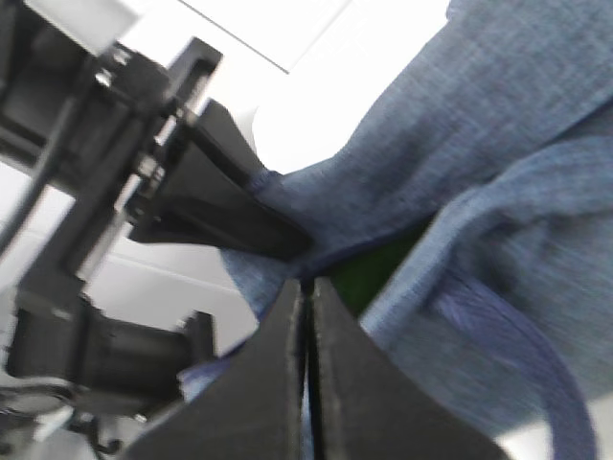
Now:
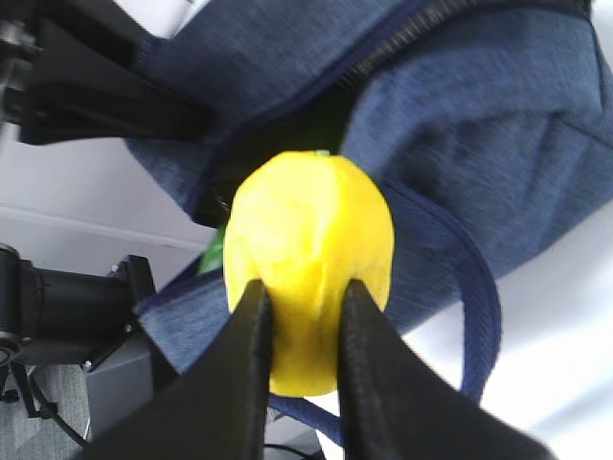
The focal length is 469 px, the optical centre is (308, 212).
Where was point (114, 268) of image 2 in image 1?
[180, 323]
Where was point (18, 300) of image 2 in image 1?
[84, 348]
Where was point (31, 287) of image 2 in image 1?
[97, 337]
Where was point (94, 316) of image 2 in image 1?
[153, 372]
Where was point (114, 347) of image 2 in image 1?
[169, 406]
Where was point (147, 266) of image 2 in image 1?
[210, 325]
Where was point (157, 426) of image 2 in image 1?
on the gripper
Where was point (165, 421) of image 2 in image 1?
on the gripper
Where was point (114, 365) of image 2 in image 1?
hidden
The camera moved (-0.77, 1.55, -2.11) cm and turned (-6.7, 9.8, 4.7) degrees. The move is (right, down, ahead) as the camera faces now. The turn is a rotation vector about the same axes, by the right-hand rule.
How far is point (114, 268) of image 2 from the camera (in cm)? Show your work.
Match in image 1: (180, 323)
Lens distortion: small
Without the rotation = (180, 323) rotated by (6.7, -9.8, -4.7) degrees = (101, 285)
Parallax in y = 285 - 268 = 17 px
Pixels from centre = 285 - 212 = 73 px
Depth = (focal length * move down - pixels from centre * move ahead) / parallax = (469 * 1.55 - 73 * (-2.11)) / 17 = (726.95 - (-154.03)) / 17 = 880.98 / 17 = 51.8 cm
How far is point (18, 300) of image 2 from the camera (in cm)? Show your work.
Match in image 1: (84, 348)
Lens distortion: small
Without the rotation = (84, 348) rotated by (6.7, -9.8, -4.7) degrees = (-4, 323)
Parallax in y = 323 - 300 = 23 px
Pixels from centre = 323 - 212 = 111 px
Depth = (focal length * move down - pixels from centre * move ahead) / parallax = (469 * 1.55 - 111 * (-2.11)) / 23 = (726.95 - (-234.21)) / 23 = 961.16 / 23 = 41.8 cm
